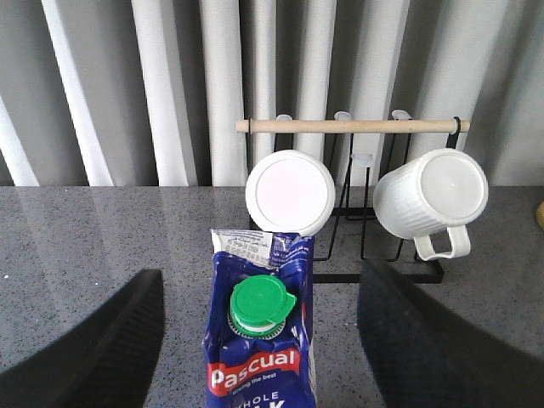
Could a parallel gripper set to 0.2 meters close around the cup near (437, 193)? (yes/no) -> yes
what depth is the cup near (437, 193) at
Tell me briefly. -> The cup near (437, 193) is at a depth of 39.2 centimeters.
